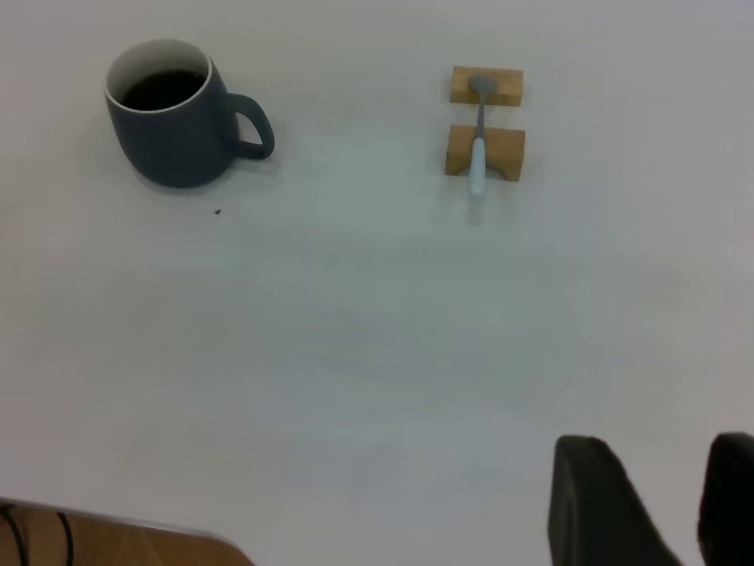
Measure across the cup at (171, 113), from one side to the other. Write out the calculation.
Real size ≈ 8.9 cm
Edges: (118, 136), (227, 91)
Size in the image = sqrt((227 - 118)^2 + (136 - 91)^2) = 118 px
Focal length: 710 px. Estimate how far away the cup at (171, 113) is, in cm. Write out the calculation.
Depth = focal length * real size / size in the image = 710 * 8.9 / 118 = 53.6 cm
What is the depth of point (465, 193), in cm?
57.5
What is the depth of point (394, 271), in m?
0.54
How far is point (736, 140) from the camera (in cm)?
59.6
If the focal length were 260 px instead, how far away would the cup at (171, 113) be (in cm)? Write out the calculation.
Depth = focal length * real size / size in the image = 260 * 8.9 / 118 = 19.6 cm
